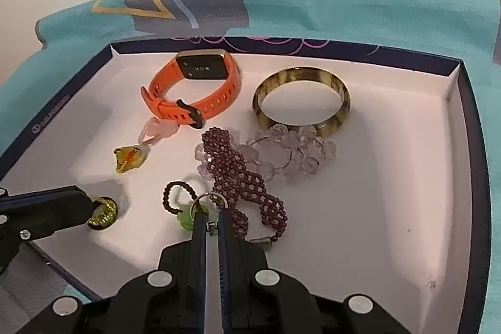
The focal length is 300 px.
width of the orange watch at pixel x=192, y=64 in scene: 65 mm
